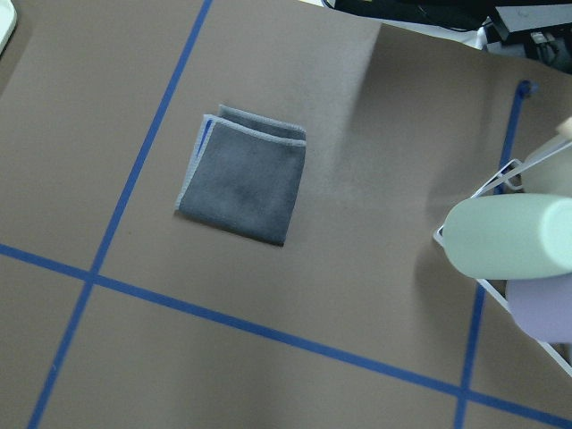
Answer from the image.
Depth to the spot at pixel (x=189, y=121), please. In centimeters, please. No need to be exact. Tell me briefly.
Answer: About 48 centimetres.
How far back from the lens is the spot at pixel (x=5, y=358), in centimeters? No need to be exact. Tell me briefly.
Answer: I'd estimate 42 centimetres.
I'm wondering how far the spot at pixel (x=251, y=143) is from the spot at pixel (x=189, y=121). In centimeters, please. No need to be exact. Tell me briefly.
Answer: Close to 8 centimetres.
Tell me the distance between the spot at pixel (x=5, y=358) and the spot at pixel (x=180, y=284). In centimeters, please. No need to be exact. Tell me briefly.
Answer: It comes to 19 centimetres.
Measure how far the spot at pixel (x=5, y=84) and the spot at pixel (x=473, y=84) are from each other. In centimeters, please. No need to be exact. Tell me briefly.
Answer: Around 56 centimetres.
